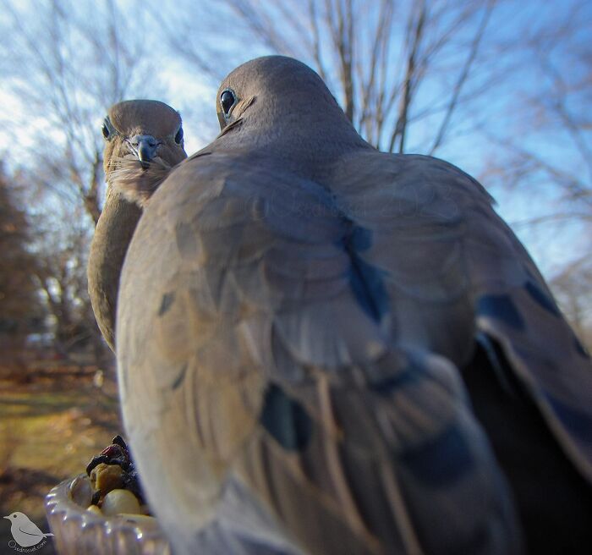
Question: Can you tell if the spot at (567, 451) is closer to the camera than the seed pile? Format: JSON
Answer: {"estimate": true}

Question: Can you tell if the spot at (206, 292) is closer to the camera than the mourning dove at pixel (134, 181)? Format: JSON
Answer: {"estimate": true}

Question: Under 0.3 m from the camera, the spot at (282, 414)? Format: JSON
Answer: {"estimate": true}

Question: Could you estimate how far the spot at (555, 366) is from the camera in metres? Format: JSON
Answer: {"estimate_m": 0.15}

Question: distance from the seed pile at pixel (111, 484) to the mourning dove at pixel (134, 181) in metres? Format: JSON
Answer: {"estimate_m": 0.09}

Question: What is the true 3D distance from the spot at (206, 292) to the spot at (555, 366) in metres? Format: JSON
Answer: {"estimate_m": 0.07}

